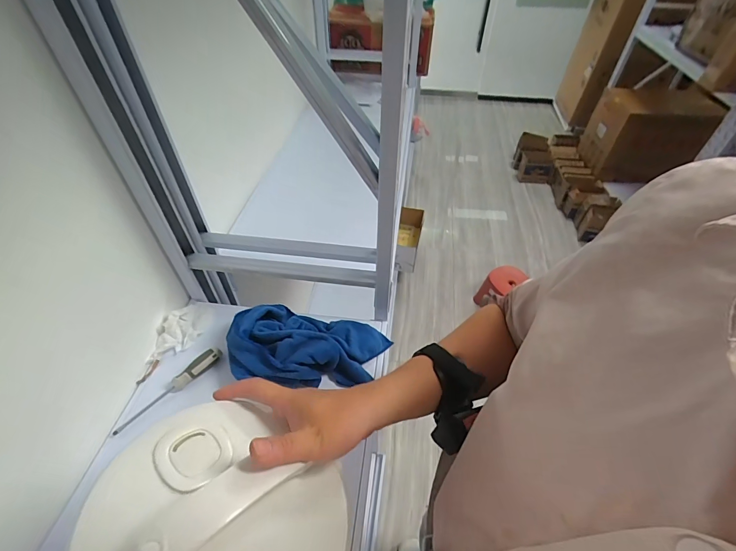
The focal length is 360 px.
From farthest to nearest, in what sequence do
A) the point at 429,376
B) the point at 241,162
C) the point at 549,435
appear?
1. the point at 241,162
2. the point at 429,376
3. the point at 549,435

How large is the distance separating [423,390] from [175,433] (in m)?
0.234

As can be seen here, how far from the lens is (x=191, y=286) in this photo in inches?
28.31

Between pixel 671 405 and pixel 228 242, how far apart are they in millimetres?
704

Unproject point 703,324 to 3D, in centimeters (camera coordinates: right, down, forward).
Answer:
(18.1, 2.6, 19.5)

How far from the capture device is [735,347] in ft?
0.468

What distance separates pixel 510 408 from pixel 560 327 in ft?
0.233

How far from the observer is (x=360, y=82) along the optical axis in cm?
170.4

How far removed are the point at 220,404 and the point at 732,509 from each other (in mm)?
362

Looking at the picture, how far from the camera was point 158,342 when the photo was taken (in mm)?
656

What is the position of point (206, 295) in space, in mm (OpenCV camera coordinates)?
(-340, 42, 760)

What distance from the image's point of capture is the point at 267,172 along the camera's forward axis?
96.6cm

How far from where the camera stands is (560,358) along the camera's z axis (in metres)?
0.251

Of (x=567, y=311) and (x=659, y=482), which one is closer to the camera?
(x=659, y=482)

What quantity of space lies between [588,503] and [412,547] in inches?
50.71

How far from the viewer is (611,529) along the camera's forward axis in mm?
176

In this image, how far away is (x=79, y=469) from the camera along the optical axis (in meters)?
0.546

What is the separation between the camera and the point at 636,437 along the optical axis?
0.185 meters

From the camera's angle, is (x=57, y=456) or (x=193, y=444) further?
(x=57, y=456)

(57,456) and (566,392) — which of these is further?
(57,456)

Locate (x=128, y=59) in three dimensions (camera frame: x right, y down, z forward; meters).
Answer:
(-0.320, -0.288, 0.482)

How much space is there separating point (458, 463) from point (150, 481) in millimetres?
261

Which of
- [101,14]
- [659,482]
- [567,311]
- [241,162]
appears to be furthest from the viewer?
[241,162]
